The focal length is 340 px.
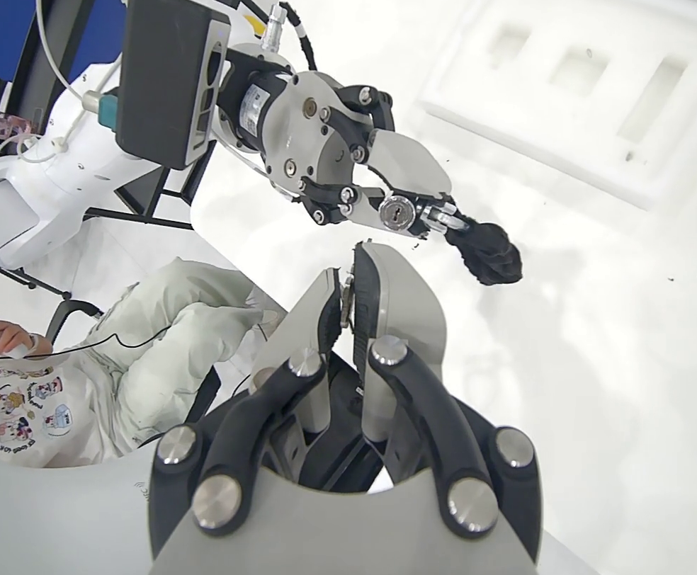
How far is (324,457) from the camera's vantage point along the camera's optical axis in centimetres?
86.0

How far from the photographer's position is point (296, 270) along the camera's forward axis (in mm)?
581

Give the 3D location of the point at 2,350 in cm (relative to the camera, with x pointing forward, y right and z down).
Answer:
(72.0, -75.8, 13.8)

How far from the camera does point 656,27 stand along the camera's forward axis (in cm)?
30.4

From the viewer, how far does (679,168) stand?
0.304 m

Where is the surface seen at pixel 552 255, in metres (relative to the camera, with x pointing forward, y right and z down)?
(0.393, 0.244, -0.038)

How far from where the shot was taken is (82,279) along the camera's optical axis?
212.2 cm

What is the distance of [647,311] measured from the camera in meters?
0.348

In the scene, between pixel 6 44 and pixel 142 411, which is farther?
pixel 6 44

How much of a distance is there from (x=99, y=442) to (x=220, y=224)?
2.046 ft

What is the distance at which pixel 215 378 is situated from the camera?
0.950 meters

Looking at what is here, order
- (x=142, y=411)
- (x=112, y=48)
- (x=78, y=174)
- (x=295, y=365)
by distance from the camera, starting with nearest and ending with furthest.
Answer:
(x=295, y=365) → (x=78, y=174) → (x=142, y=411) → (x=112, y=48)

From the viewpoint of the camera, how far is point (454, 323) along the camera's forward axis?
454mm

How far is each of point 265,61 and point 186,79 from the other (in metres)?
0.113

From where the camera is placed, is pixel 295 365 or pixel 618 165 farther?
pixel 618 165

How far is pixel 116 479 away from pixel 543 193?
23.30 inches

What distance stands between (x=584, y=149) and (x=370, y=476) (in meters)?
0.791
